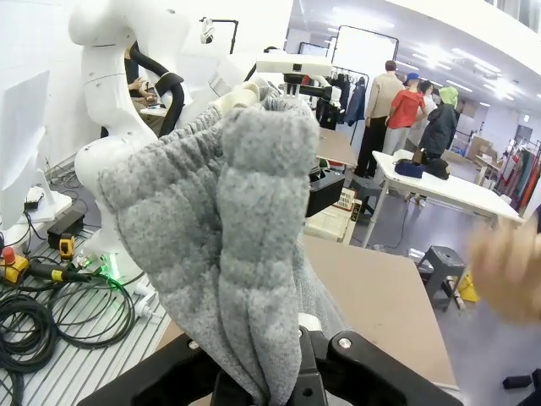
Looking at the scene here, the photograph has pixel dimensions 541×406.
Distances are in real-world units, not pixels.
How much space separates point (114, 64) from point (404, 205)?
12.493 ft

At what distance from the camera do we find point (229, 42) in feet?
7.374

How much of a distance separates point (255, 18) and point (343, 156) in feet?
7.806

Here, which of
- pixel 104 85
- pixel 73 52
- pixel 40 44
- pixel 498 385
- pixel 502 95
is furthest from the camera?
pixel 502 95

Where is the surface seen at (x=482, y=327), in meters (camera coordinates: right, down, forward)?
(1.653, 0.911, 1.863)

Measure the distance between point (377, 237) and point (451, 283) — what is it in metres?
0.944

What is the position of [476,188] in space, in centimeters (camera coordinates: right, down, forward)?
(160.8, -18.0, 201.5)

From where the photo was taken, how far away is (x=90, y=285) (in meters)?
0.710

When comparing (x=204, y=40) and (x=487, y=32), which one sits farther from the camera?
(x=487, y=32)

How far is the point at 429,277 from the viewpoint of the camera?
213.6 cm

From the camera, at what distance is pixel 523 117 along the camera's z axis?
15.345 ft

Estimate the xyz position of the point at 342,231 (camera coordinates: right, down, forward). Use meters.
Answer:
(0.456, 0.128, 1.903)

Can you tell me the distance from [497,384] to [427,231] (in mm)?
2057

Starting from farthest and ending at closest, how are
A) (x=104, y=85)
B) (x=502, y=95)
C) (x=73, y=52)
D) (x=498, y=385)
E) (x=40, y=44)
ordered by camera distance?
(x=502, y=95) > (x=73, y=52) > (x=40, y=44) > (x=498, y=385) > (x=104, y=85)

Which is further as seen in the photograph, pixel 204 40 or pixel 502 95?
pixel 502 95

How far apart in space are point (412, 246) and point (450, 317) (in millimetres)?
941

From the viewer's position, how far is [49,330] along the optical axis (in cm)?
53.2

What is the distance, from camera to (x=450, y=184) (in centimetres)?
192.0

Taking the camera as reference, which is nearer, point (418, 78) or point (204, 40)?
point (204, 40)

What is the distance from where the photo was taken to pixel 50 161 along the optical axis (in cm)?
258.0

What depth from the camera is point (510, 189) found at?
3.626 meters

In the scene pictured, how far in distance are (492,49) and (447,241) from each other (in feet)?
9.664

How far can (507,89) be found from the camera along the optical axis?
15.086 ft
